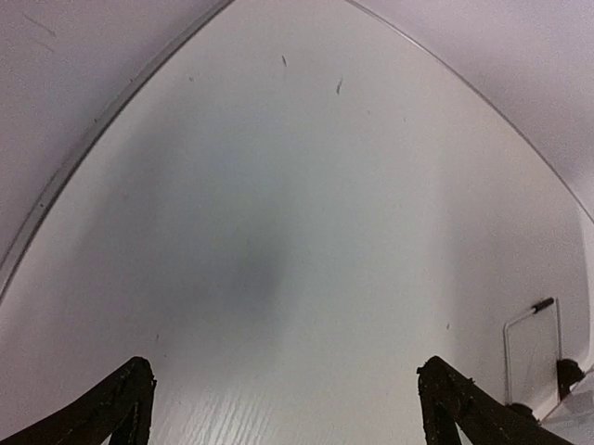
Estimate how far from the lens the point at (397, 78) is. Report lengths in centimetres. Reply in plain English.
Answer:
The point at (397, 78) lies at roughly 35.8 cm from the camera.
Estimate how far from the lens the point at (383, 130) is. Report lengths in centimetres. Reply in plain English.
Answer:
The point at (383, 130) lies at roughly 31.4 cm from the camera.
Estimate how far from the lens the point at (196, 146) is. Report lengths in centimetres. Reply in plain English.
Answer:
The point at (196, 146) lies at roughly 23.9 cm from the camera.
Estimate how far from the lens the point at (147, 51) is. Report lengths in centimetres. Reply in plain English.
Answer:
The point at (147, 51) lies at roughly 25.0 cm from the camera.
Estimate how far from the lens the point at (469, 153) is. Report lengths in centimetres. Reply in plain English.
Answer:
The point at (469, 153) lies at roughly 35.5 cm from the camera.
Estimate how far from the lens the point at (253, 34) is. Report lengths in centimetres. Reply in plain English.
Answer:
The point at (253, 34) lies at roughly 30.4 cm from the camera.
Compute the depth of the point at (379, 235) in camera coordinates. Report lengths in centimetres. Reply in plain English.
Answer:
Looking through the camera, the point at (379, 235) is about 26.7 cm away.
